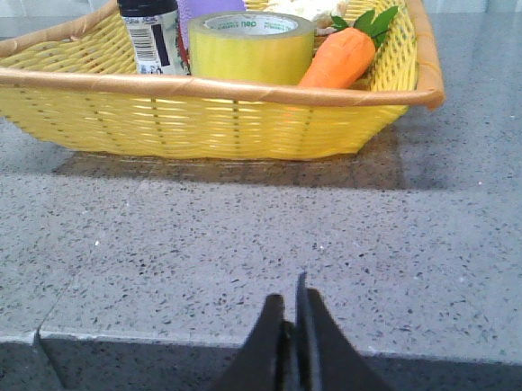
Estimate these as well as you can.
Is the toy carrot found to the left or right of the yellow basket near x=73, y=90 in this wrist-cam image? -> right
To narrow the gap to the toy carrot, which vertical direction should the gripper move in the picture? -> up
Will the fingertips go beyond the yellow basket near x=73, y=90 if the gripper is pushed forward 6 cm? -> no
moving the gripper 36 cm forward: do the fingertips end up past the toy carrot? -> yes
